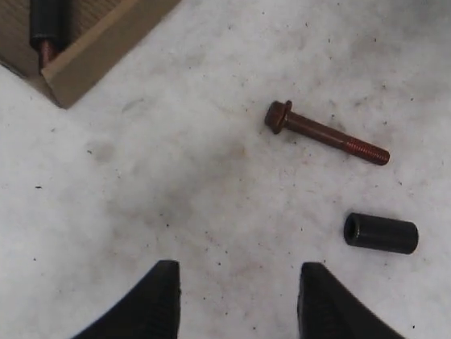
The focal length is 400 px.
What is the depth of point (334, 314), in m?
0.09
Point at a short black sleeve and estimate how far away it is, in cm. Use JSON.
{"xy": [381, 232], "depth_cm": 20.6}
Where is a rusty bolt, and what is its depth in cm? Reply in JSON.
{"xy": [324, 133], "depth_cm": 22.1}
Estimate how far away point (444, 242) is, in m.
0.23
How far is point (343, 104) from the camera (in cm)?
23.7
